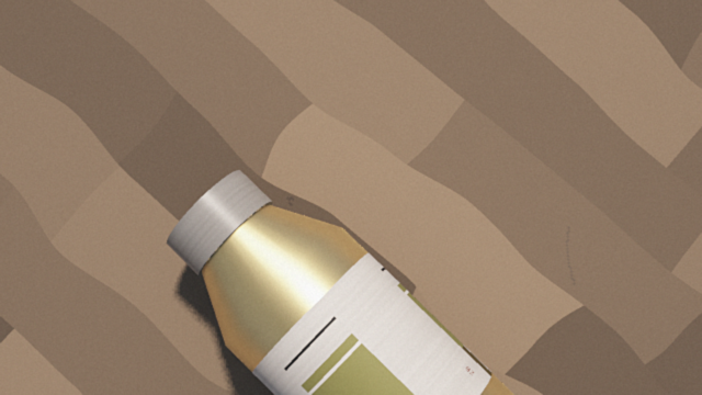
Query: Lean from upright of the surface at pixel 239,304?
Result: Roughly 48°
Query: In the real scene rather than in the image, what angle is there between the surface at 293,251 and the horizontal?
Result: Roughly 35°
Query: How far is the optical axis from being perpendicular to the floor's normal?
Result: Roughly 83°
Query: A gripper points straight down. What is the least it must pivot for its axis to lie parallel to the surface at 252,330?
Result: Roughly 53°
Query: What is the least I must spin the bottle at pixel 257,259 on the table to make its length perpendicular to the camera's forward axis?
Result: Roughly 44°
